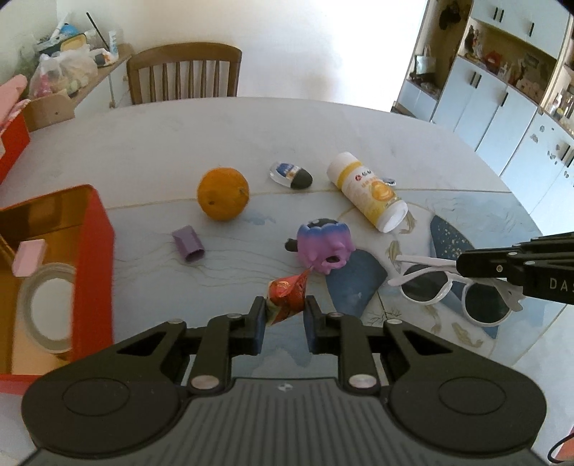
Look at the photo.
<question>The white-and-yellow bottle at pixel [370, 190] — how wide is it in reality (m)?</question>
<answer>0.044 meters</answer>
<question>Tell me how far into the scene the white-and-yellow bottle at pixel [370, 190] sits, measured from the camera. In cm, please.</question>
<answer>28.7 centimeters</answer>
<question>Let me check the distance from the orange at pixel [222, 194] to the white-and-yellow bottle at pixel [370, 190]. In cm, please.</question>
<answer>16.0 centimeters</answer>
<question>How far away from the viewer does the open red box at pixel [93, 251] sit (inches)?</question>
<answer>7.2 inches</answer>
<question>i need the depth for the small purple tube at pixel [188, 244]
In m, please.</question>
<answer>0.239 meters</answer>
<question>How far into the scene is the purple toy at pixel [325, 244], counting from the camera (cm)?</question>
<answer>22.4 centimeters</answer>
